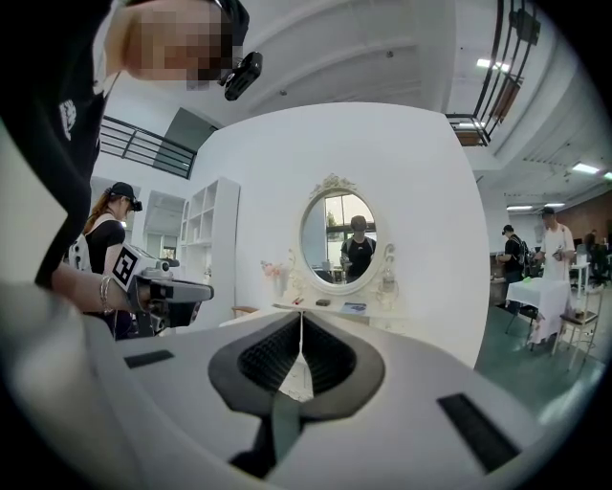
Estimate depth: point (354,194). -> 0.801 m
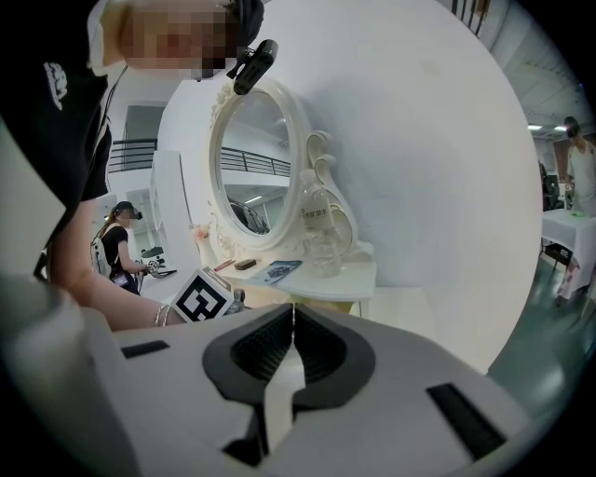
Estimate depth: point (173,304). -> 0.137 m
